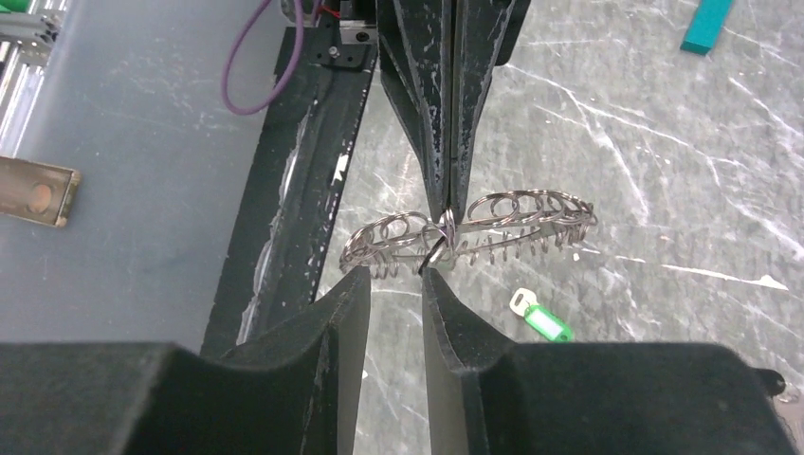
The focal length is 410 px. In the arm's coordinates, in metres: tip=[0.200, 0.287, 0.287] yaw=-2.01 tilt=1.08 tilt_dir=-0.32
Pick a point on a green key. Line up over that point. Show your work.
Green key: pixel (540, 319)
Where the gripper would land: (464, 298)
Error right in the picture ≈ 0.073 m
Error up in the picture ≈ -0.021 m
Picture right, in the arm's axes = (cos(yaw), sin(yaw)) = (cos(-2.01), sin(-2.01)) = (-0.425, -0.905)
Picture up, in the arm's axes = (-sin(yaw), cos(yaw)) = (0.905, -0.425)
Move = error right × picture right + error up × picture up = 0.073 × (-0.425, -0.905) + (-0.021) × (0.905, -0.425) = (-0.050, -0.057) m
New position = tip + move = (0.200, 0.287) + (-0.050, -0.057) = (0.150, 0.230) m
Length of the move = √((-0.050)² + (-0.057)²) = 0.076 m
Already lined up (within 0.02 m)? 0.076 ≥ 0.02, so no
